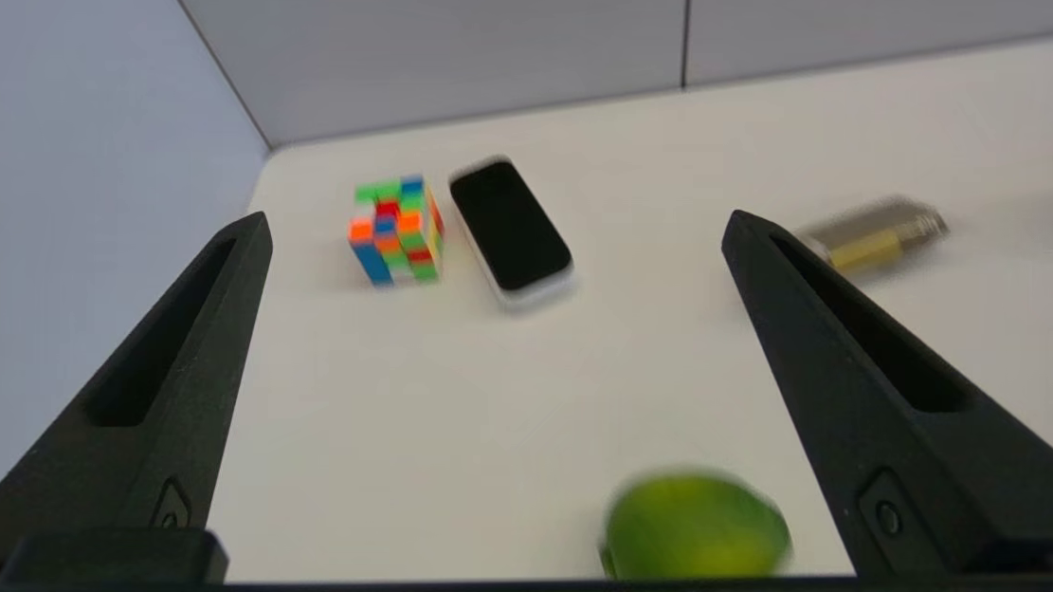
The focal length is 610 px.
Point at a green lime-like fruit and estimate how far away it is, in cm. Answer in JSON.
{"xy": [692, 527], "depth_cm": 27.4}
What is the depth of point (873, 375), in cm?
7.8
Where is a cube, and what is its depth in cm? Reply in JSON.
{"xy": [397, 228], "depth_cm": 44.4}
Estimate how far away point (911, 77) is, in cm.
50.3
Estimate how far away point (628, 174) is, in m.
0.507
